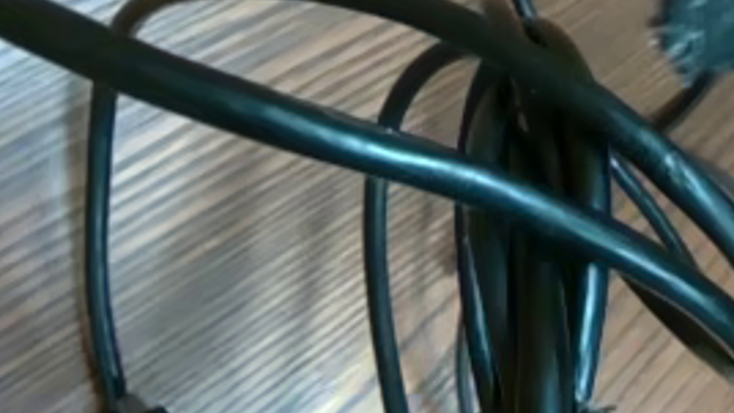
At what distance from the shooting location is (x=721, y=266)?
12.01 inches

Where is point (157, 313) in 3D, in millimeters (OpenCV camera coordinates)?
(-49, 25, 232)

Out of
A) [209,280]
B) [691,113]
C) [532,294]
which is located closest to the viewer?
[532,294]

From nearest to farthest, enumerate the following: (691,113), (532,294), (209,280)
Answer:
(532,294), (209,280), (691,113)

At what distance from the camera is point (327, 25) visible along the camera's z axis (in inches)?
9.60

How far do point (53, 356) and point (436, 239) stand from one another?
100mm

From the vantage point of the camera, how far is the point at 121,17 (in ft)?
0.73

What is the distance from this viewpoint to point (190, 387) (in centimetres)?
23.6

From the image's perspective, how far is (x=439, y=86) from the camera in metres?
0.26

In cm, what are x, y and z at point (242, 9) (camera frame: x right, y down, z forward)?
(-3.0, -5.0, 23.5)

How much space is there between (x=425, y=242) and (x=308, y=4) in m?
0.07

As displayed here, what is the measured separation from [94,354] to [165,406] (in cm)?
2.1

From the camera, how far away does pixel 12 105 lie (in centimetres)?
21.7

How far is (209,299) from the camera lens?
9.31 inches

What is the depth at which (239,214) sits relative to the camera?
23.8 cm

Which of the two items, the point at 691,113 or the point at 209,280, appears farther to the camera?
the point at 691,113

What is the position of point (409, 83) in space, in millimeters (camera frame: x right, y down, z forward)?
(12, -33, 243)

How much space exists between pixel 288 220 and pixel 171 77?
0.16 metres

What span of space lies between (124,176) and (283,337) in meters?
0.06

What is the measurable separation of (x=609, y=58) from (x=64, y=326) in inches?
6.87

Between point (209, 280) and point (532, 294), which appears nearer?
point (532, 294)

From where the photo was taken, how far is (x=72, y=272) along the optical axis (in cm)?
22.4
